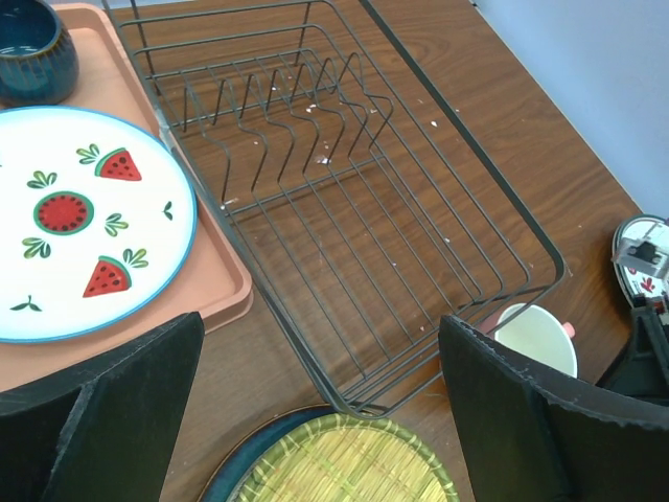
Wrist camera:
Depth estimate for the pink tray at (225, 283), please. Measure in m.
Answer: Approx. 0.354 m
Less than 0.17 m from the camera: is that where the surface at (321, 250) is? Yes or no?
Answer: No
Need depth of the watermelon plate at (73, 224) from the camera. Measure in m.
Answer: Approx. 0.324 m
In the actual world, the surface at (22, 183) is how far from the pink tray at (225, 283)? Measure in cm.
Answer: Approx. 17.9 cm
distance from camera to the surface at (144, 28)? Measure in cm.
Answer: Approx. 45.8 cm
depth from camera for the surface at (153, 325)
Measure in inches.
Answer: Approx. 12.7 in
